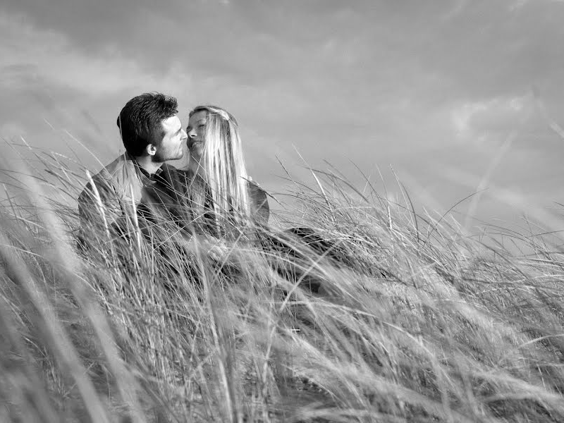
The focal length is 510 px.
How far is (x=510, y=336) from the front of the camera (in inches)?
52.1

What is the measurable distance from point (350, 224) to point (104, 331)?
93 centimetres

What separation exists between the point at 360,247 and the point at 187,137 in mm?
1635

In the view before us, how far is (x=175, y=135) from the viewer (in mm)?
2579

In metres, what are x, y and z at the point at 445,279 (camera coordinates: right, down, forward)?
(0.46, 0.19, 1.41)

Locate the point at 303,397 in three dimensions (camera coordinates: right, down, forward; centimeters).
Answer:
(5, 41, 112)

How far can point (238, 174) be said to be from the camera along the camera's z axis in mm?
2437

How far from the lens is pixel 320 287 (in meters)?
1.60

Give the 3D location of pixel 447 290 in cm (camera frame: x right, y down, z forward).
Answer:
(47, 22, 143)

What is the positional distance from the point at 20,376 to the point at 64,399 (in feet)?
0.41

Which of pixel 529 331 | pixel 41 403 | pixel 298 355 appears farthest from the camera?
pixel 529 331

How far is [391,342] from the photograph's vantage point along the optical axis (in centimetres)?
108

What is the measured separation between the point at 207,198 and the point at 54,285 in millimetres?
566

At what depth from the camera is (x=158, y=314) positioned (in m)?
1.17

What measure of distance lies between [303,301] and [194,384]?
31 centimetres

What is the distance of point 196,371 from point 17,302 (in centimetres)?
76

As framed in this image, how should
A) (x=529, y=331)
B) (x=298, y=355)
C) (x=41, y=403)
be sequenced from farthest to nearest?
(x=529, y=331) > (x=298, y=355) > (x=41, y=403)

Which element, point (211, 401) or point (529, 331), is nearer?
point (211, 401)

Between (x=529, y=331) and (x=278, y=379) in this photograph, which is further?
(x=529, y=331)

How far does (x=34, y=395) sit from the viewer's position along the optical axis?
0.97 metres

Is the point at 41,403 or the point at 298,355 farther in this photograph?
the point at 298,355

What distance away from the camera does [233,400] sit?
35.2 inches

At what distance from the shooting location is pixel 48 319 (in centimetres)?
117
